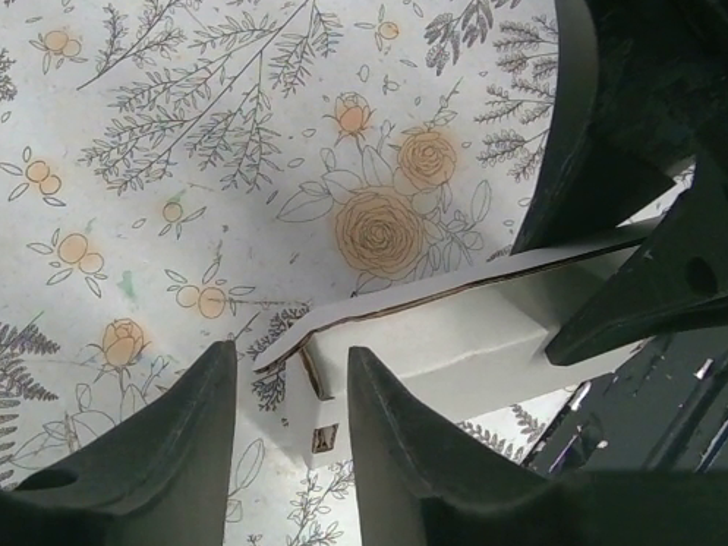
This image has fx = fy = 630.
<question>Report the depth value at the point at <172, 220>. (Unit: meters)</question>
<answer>0.259m</answer>
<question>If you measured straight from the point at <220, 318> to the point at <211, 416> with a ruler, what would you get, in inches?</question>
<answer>6.1in</answer>
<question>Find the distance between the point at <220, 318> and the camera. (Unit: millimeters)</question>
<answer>255mm</answer>
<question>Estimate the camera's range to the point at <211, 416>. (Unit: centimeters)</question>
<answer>10.4cm</answer>
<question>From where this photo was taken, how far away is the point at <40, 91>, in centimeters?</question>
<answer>25.9cm</answer>
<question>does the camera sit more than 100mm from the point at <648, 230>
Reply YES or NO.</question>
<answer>YES</answer>
